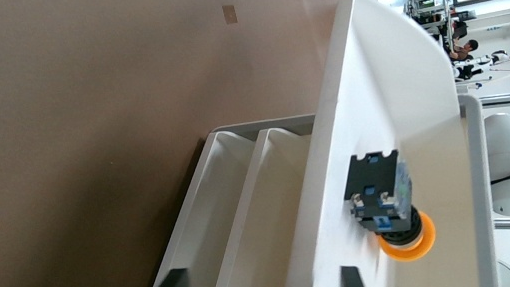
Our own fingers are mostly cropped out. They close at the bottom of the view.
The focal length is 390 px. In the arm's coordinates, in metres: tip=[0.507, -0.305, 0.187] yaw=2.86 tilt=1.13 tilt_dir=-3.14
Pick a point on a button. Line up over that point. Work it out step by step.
Button: pixel (387, 205)
Going straight down, the gripper lands at: (265, 284)
Offset right in the picture ≈ 0.067 m
Offset up in the picture ≈ 0.032 m
Picture right, in the arm's axes = (cos(yaw), sin(yaw)) = (cos(2.86), sin(2.86)) = (-0.961, 0.278)
Picture up, in the arm's axes = (-sin(yaw), cos(yaw)) = (-0.278, -0.961)
Move = offset right × picture right + offset up × picture up = 0.067 × (-0.961, 0.278) + 0.032 × (-0.278, -0.961) = (-0.073, -0.012) m
Target = tip + move = (0.507, -0.305) + (-0.073, -0.012) = (0.434, -0.317) m
Length of the move = √((-0.073)² + (-0.012)²) = 0.074 m
Lined up before moving (within 0.02 m)? 0.074 ≥ 0.02, so no
